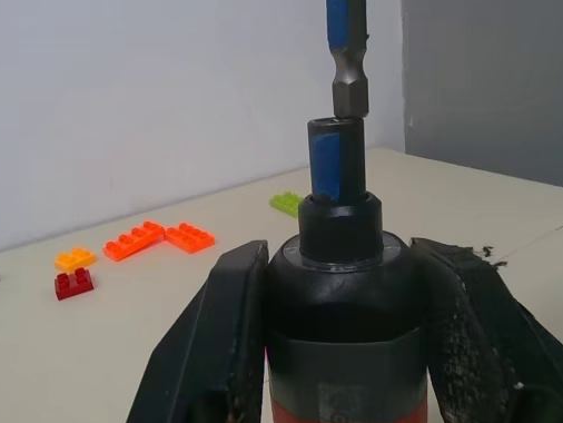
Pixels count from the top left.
depth from camera for the screwdriver at <339, 314>
Report lengths in cm. Just the number.
7.8
Looking at this photo, what's the depth of the surface at <29, 218>, in cm? Just the number.
56.2
The surface at <476, 234> or the surface at <357, 200>: which one is nearer the camera?
surface at <357, 200>
depth of the surface at <125, 175>
Report lengths in cm. Just the number.
60.5
The surface at <358, 47> is how far from the camera, in cm? Just the number.
8.1
Can you estimate how far the surface at <272, 311> is from the surface at <379, 367>, in cm? Just the number.
2.2
how far between the screwdriver at <339, 314> and the surface at <125, 175>
Report lengths in cm. Just the number.
57.3
